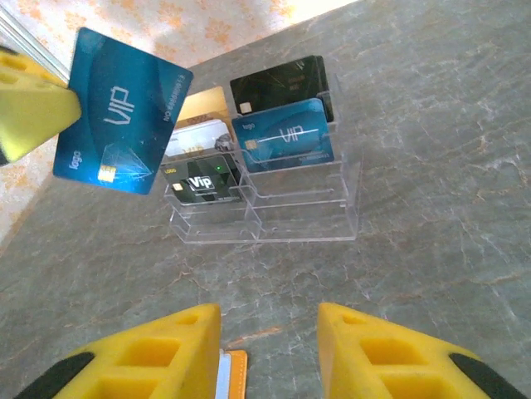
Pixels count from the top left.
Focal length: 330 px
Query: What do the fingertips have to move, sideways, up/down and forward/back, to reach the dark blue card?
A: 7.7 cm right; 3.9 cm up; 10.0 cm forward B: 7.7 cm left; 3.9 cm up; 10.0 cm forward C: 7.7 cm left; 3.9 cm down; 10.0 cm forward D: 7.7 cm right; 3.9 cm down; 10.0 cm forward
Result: B
